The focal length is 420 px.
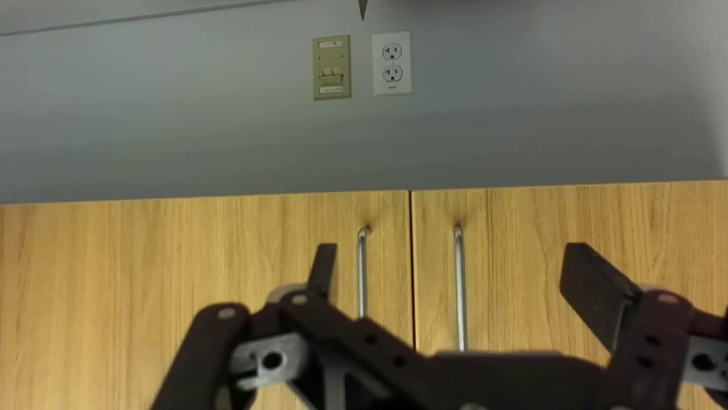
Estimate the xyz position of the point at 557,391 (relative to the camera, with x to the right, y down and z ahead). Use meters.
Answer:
(0.039, 0.038, 0.085)

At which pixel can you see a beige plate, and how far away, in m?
(332, 67), 0.760 m

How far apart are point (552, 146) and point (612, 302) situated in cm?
62.3

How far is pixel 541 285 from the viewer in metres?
0.33

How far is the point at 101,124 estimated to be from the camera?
0.83 m

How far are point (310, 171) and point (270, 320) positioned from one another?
652 mm

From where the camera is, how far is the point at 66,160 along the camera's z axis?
2.769 feet

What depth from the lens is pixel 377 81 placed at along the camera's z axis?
0.74m

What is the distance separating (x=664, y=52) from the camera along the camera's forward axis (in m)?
0.67

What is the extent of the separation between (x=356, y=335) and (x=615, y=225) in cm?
29.8

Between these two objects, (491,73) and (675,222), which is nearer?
(675,222)

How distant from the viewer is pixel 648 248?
0.31 meters

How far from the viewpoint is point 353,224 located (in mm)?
370

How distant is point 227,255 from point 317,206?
0.309 feet

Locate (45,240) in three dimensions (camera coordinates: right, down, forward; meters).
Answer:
(-0.317, 0.034, 0.414)

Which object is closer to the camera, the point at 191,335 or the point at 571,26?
the point at 191,335

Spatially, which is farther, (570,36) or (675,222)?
(570,36)

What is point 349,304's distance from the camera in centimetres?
36.7
